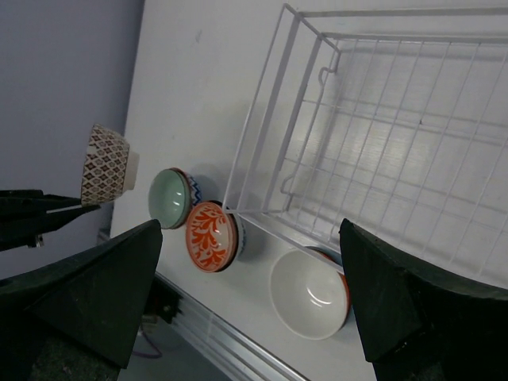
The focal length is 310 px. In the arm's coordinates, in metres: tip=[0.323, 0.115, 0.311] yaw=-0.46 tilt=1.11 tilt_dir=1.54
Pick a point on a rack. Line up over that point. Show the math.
Rack: pixel (376, 128)
Where the gripper would land: (415, 218)
Offset right in the image ≈ -0.044 m
Offset up in the image ≈ 0.118 m
Image right, in the arm's axes = (cos(yaw), sin(yaw)) = (cos(-0.46), sin(-0.46)) = (0.896, -0.444)
Image up, in the arm's axes = (-sin(yaw), cos(yaw)) = (0.444, 0.896)
Move = offset right * image right + offset up * image up = -0.044 * (0.896, -0.444) + 0.118 * (0.444, 0.896) = (0.013, 0.125) m
New position = tip + move = (0.323, 0.115) + (0.013, 0.125) = (0.336, 0.240) m
Distance to move = sqrt(0.013^2 + 0.125^2) = 0.126 m
Lined up already (within 0.02 m)? 0.126 >= 0.02, so no
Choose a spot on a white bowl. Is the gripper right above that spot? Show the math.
White bowl: pixel (307, 290)
Where the gripper would land: (415, 218)
Offset right in the image ≈ -0.144 m
Offset up in the image ≈ -0.104 m
Image right, in the arm's axes = (cos(yaw), sin(yaw)) = (cos(-0.46), sin(-0.46)) = (0.896, -0.444)
Image up, in the arm's axes = (-sin(yaw), cos(yaw)) = (0.444, 0.896)
Move = offset right * image right + offset up * image up = -0.144 * (0.896, -0.444) + (-0.104) * (0.444, 0.896) = (-0.175, -0.029) m
New position = tip + move = (0.323, 0.115) + (-0.175, -0.029) = (0.148, 0.086) m
Distance to move = sqrt((-0.175)^2 + (-0.029)^2) = 0.177 m
Lined up (within 0.02 m)? 0.177 >= 0.02, so no
